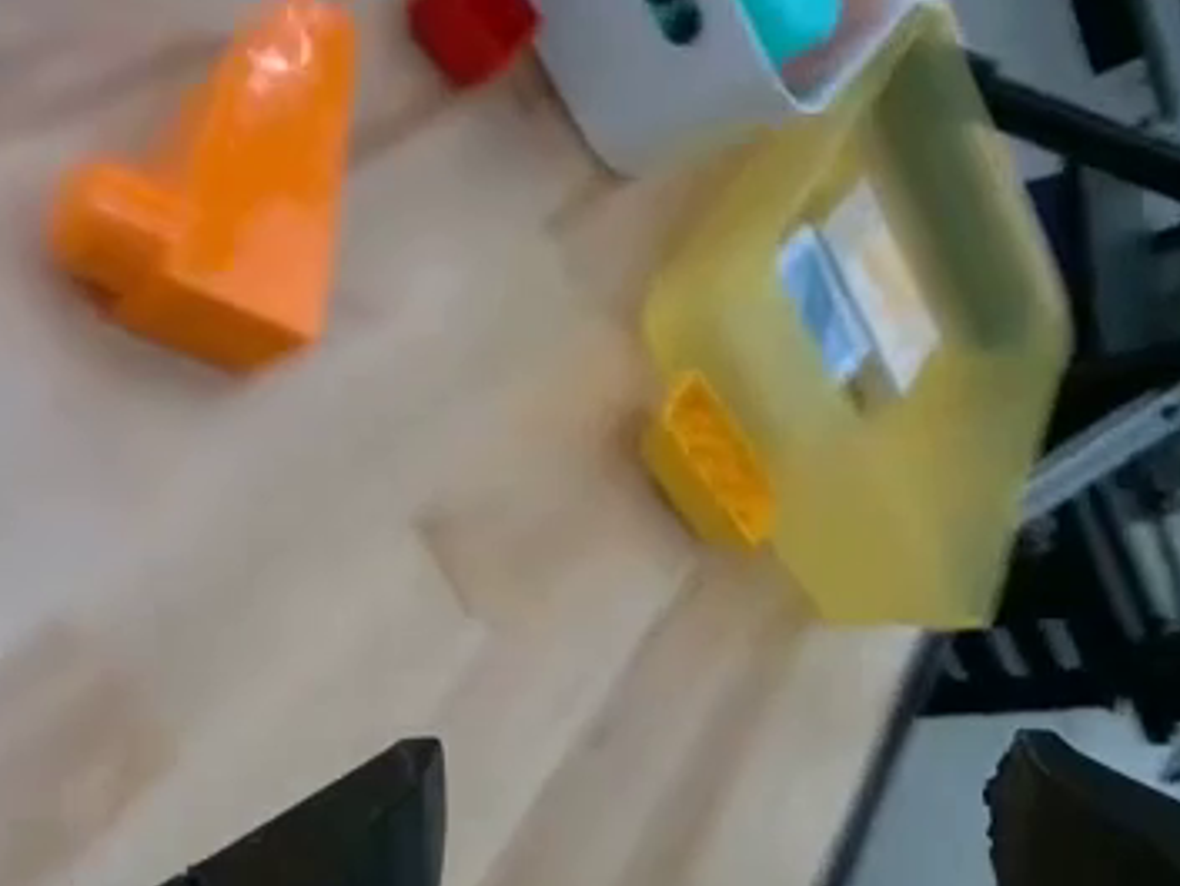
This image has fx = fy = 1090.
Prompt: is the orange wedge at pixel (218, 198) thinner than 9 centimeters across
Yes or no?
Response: Yes

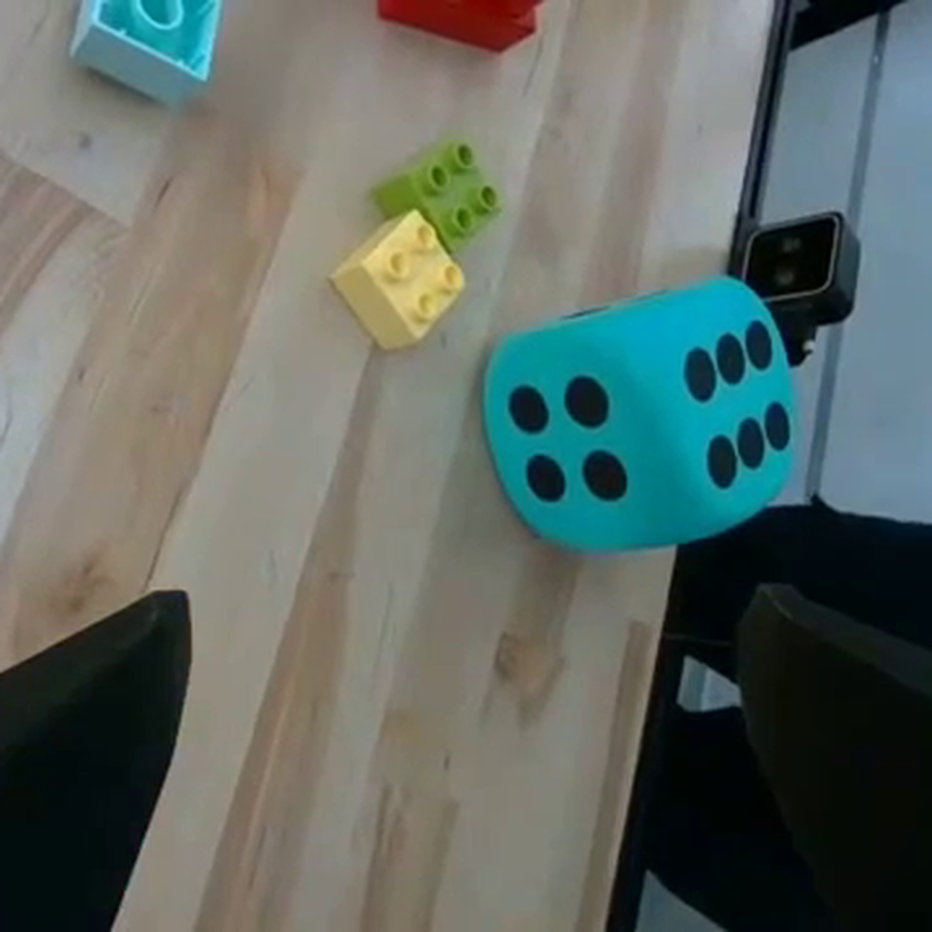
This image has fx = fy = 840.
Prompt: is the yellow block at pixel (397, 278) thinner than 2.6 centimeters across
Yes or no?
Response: No

